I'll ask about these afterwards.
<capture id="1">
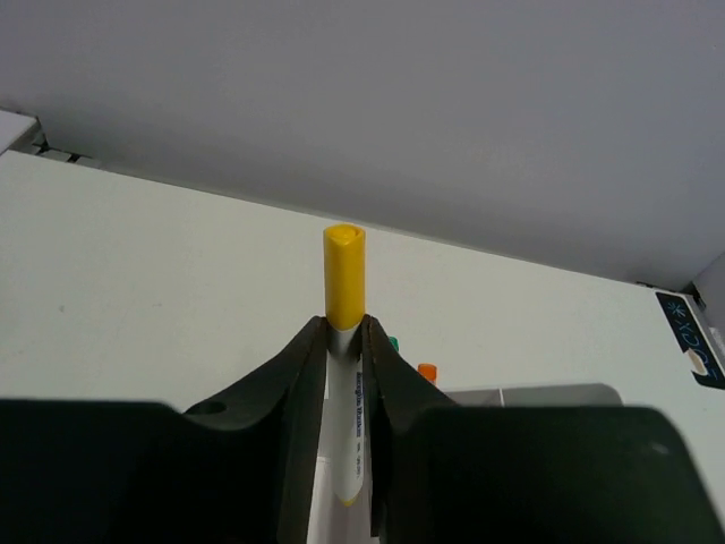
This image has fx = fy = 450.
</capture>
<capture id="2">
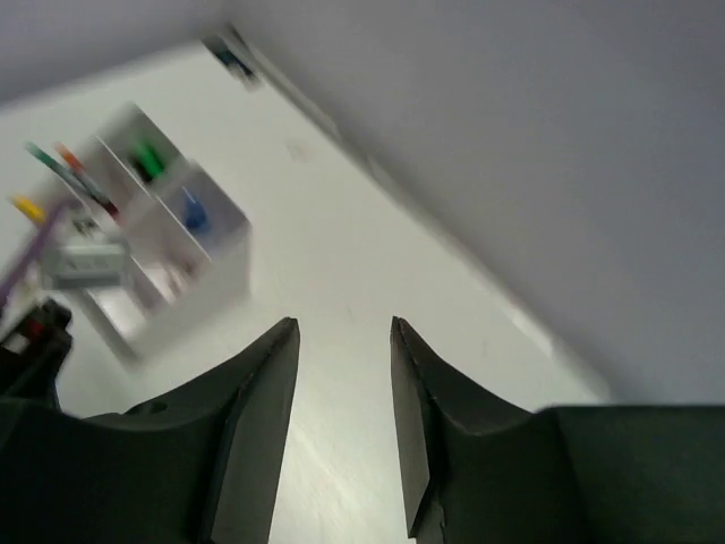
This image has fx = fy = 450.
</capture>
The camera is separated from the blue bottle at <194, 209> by 0.451 m.
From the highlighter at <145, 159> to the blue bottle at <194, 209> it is 0.097 m.
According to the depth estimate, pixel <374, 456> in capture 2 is 0.474 m from the camera.
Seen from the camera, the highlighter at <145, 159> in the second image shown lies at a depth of 0.486 m.
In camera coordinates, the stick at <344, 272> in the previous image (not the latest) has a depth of 0.131 m.
